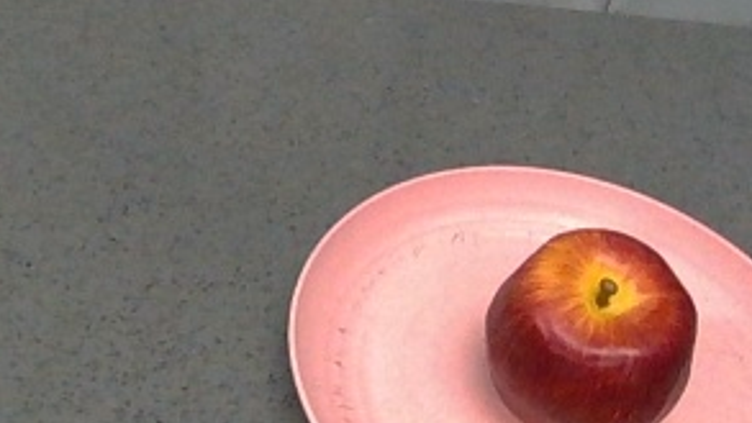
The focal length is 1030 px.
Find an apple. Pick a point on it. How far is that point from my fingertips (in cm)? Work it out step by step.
Where the fingertips would meet: pixel (381, 260), depth ≈ 10.2 cm
Apple: pixel (591, 326), depth ≈ 37.8 cm
Ahead = object depth - fingertip depth = 37.8 - 10.2 = 27.6 cm
Right of the fingertips ≈ 10.6 cm
Down from the fingertips ≈ 7.5 cm
Straight-line distance = √(ahead² + right² + down²) = √(27.6² + 10.6² + 7.5²) = 30.5 cm
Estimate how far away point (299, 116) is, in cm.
60.4
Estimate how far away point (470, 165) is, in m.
0.573
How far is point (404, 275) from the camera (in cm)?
48.2
